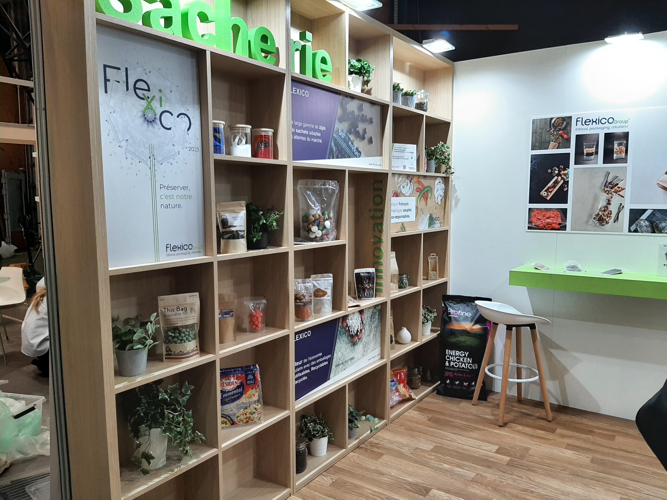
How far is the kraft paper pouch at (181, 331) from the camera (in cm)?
205.1
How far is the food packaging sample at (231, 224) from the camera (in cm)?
226.3
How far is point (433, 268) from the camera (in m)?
3.92
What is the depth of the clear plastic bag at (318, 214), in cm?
276.8
